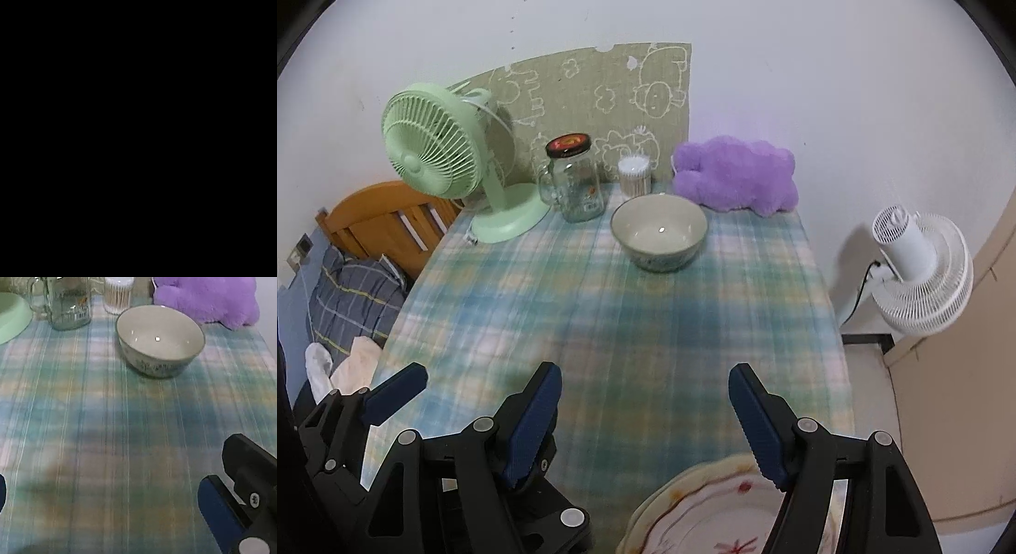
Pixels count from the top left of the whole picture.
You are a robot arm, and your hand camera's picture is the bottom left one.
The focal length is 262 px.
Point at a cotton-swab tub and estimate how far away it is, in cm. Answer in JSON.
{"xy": [118, 291], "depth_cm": 43.6}
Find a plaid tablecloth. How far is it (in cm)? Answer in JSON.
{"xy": [55, 412], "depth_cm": 34.4}
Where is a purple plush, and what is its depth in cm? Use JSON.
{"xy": [208, 291], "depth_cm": 41.8}
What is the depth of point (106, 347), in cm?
42.1
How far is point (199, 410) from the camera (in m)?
0.348
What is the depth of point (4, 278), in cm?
49.1
